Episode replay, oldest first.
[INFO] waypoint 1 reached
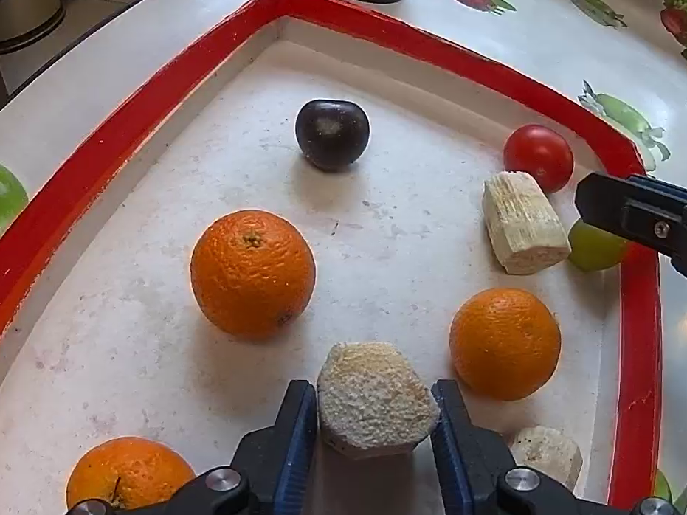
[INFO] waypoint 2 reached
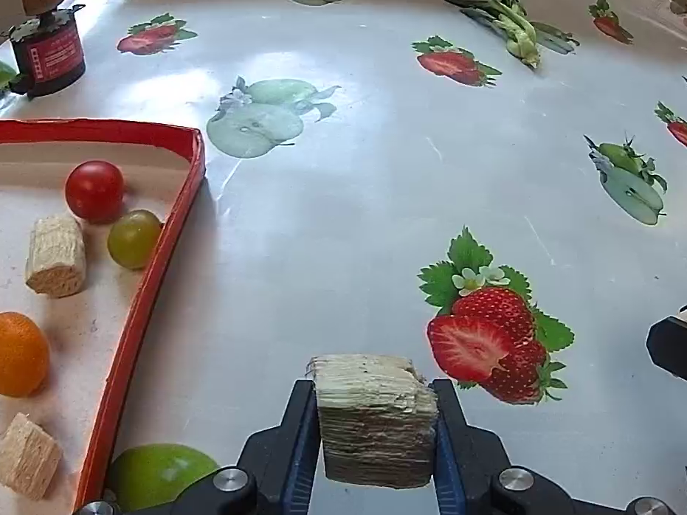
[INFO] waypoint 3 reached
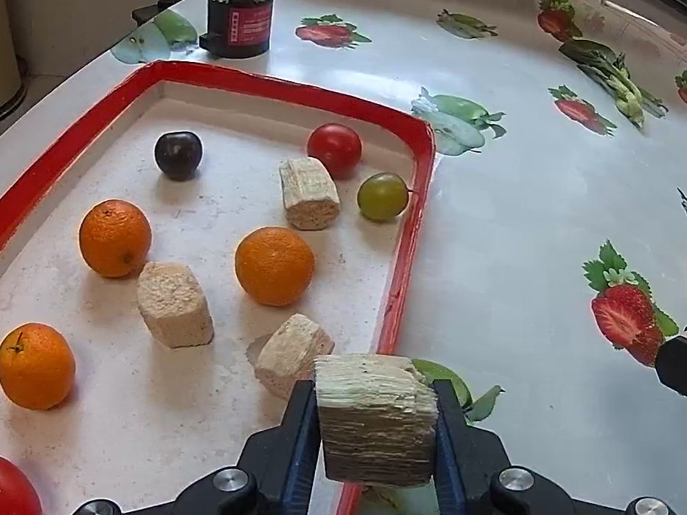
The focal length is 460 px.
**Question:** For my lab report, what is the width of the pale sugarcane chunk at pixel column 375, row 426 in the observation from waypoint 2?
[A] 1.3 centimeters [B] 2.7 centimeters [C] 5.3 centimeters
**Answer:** B

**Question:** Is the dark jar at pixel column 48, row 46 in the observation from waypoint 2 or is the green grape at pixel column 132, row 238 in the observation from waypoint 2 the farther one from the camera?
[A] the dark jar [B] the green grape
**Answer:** A

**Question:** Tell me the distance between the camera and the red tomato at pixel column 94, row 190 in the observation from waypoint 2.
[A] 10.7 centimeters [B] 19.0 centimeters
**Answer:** B

